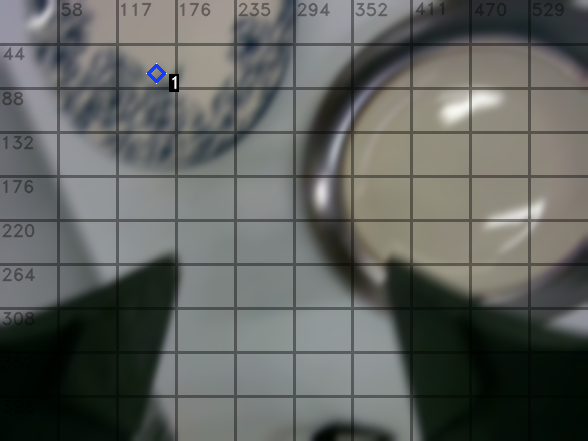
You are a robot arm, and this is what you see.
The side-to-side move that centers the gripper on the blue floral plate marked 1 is 104 millimetres to the left.
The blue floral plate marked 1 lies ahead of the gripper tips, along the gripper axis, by 193 millimetres.
